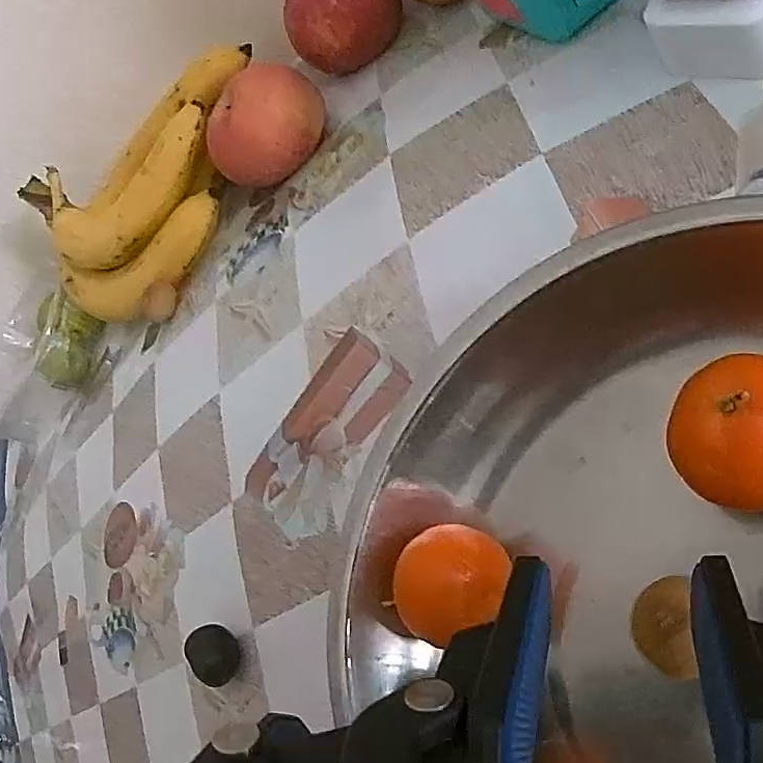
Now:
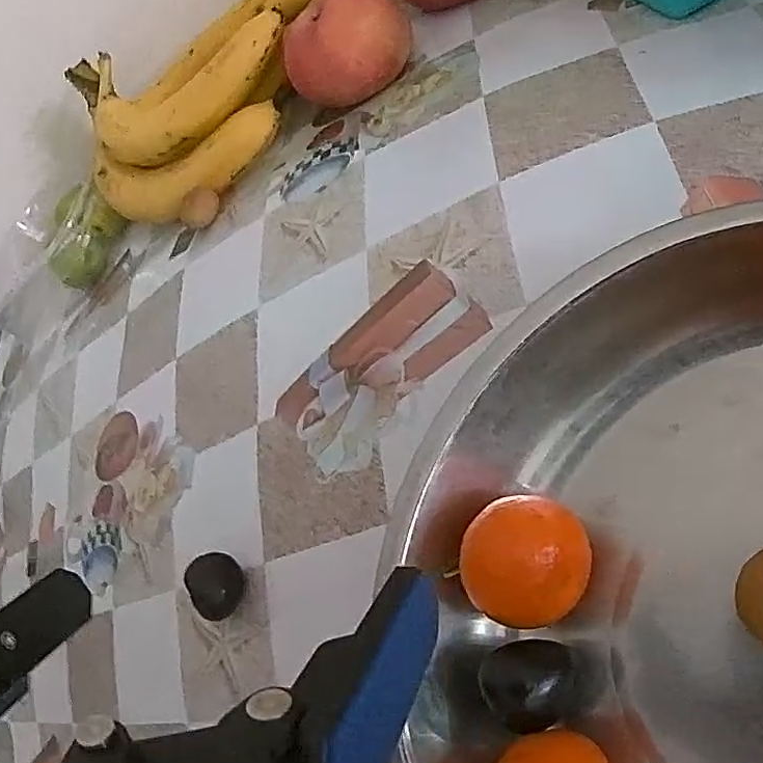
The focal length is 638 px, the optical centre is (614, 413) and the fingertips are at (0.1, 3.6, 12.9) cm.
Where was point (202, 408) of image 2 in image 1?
[185, 491]
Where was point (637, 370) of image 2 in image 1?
[539, 407]
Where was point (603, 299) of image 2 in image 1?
[493, 346]
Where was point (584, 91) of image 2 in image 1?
[480, 133]
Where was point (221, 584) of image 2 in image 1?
[216, 652]
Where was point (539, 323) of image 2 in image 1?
[437, 377]
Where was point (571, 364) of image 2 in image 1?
[477, 411]
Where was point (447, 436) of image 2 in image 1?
[372, 496]
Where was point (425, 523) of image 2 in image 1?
[363, 577]
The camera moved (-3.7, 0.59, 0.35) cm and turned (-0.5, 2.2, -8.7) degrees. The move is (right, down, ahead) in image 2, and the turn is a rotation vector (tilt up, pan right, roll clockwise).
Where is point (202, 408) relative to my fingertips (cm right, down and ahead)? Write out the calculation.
Match in image 1: (185, 491)
Lens distortion: too large to triangulate
Estimated depth ≈ 26.1 cm
Right of the camera ≈ -19.8 cm
Down from the camera ≈ -0.2 cm
Offset = (right, down, depth) - fingertips = (-19.8, -0.2, 26.1) - (0.1, 3.6, 12.9) = (-19.9, -3.8, 13.2) cm
Between the fingers? no
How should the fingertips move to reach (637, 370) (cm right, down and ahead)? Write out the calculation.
Match in image 1: (539, 407)
Lens distortion: small
With the camera's turn undone = (539, 407) rotated by (0.5, -2.2, 8.7) degrees = (516, 388)
Disparity in x = 516 - 637 = -121 px
Pixels from centre = 516 - 614 = -98 px
Depth = (focal length · move right - pixels from centre · move ahead) / disparity = (638 · (-3.7) - (-98) · 0.35) / (-121) = (-2360.6 - (-34.3)) / (-121) = -2326.3 / (-121) = 19.2 cm
Right of the camera = (x - centre x) · depth / focal length = (637 - 614) · 19.2 / 638 = 0.7 cm
Down from the camera = (y - centre y) · depth / focal length = (370 - 413) · 19.2 / 638 = -1.3 cm
Offset = (right, down, depth) - fingertips = (0.7, -1.3, 19.2) - (0.1, 3.6, 12.9) = (0.6, -4.9, 6.3) cm
Between the fingers? no
